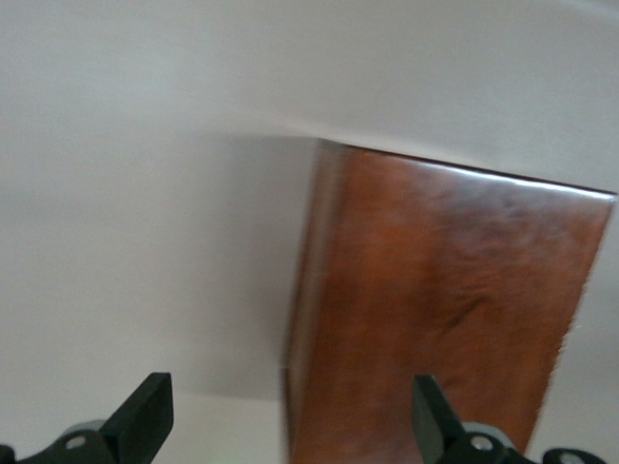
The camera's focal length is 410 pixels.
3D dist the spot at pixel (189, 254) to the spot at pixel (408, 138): 13 in
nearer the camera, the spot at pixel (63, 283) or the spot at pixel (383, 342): the spot at pixel (383, 342)
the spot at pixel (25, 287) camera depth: 22 in
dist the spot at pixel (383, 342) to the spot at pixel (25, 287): 20 in
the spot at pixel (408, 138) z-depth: 22 in
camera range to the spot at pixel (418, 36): 21 in
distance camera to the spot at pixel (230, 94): 21 in
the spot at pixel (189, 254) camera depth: 22 in
